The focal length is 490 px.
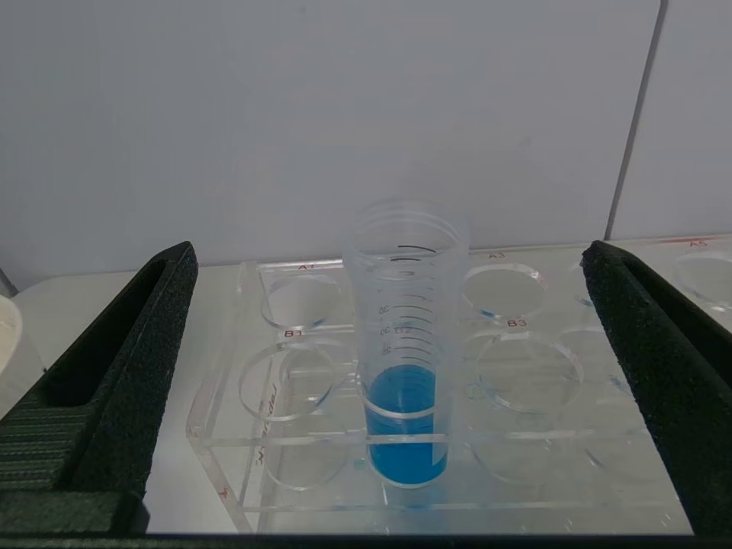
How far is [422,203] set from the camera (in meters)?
0.293

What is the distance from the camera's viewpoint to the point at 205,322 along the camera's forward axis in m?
0.315

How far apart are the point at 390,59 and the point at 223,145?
0.335 feet

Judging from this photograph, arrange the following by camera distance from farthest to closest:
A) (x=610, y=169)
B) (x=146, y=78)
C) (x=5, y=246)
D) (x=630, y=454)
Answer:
(x=5, y=246)
(x=610, y=169)
(x=146, y=78)
(x=630, y=454)

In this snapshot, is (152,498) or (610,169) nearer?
(152,498)

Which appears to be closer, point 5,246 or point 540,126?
point 540,126

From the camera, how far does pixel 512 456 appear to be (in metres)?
0.209

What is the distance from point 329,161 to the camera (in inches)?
10.88

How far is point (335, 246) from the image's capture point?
1.027 feet

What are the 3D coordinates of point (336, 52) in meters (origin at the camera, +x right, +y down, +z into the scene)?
(-0.015, -0.109, 0.239)

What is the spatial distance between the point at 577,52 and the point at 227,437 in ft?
0.829

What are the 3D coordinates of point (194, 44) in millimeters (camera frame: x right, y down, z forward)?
(-84, -113, 237)

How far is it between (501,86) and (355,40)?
0.077m

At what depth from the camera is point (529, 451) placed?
0.688 feet

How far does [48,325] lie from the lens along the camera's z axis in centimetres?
30.1

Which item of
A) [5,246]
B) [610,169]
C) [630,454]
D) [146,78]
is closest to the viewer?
[630,454]

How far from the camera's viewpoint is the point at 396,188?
28.6 centimetres

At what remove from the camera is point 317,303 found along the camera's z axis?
0.281m

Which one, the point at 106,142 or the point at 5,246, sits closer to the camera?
the point at 106,142

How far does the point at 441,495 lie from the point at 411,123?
18.1 centimetres

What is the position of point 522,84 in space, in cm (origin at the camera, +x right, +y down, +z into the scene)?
(7.9, -9.6, 25.0)

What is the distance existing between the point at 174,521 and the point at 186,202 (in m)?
0.176

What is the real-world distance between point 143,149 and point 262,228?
8.1cm
